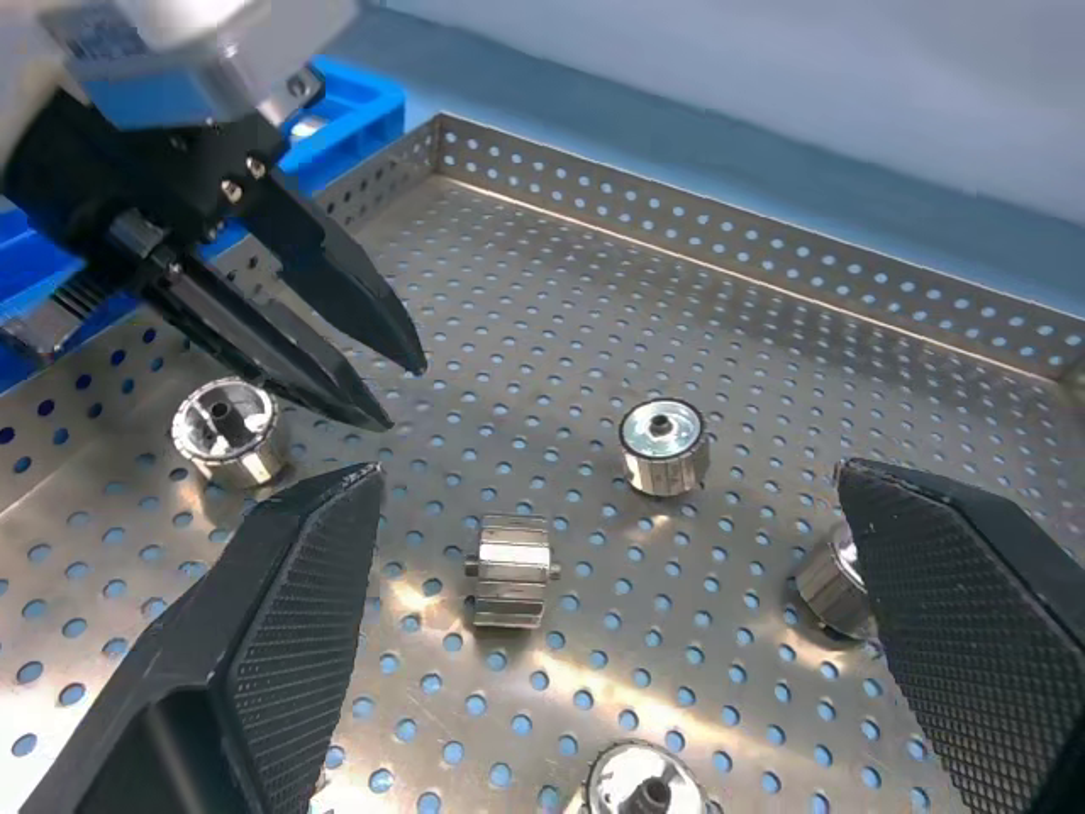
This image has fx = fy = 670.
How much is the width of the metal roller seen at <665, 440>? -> Roughly 3.4 cm
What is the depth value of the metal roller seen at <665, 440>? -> Roughly 27.1 cm
